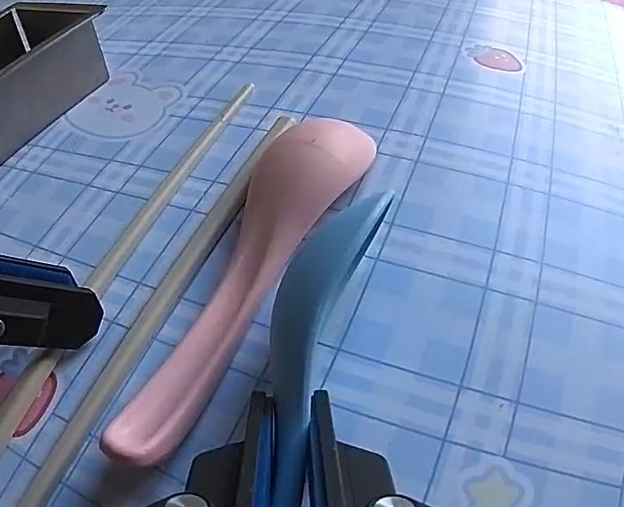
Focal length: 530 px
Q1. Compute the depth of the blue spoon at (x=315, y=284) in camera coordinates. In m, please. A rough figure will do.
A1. Estimated at 0.12 m.

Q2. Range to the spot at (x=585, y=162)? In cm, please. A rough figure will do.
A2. Maybe 19 cm.

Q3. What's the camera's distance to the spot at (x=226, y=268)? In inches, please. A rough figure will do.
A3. Around 6 in.

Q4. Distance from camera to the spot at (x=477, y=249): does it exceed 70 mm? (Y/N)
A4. Y

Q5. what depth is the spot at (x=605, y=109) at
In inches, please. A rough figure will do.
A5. Maybe 8 in.

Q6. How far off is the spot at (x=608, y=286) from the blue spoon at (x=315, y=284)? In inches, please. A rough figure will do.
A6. Estimated: 4 in.

